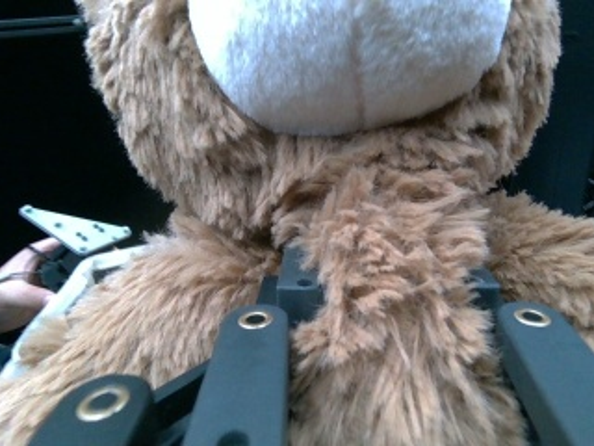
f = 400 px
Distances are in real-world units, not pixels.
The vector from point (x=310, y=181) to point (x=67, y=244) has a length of 1.3 feet.
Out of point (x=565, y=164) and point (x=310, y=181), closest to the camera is point (x=310, y=181).
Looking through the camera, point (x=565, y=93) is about 4.8 feet away.
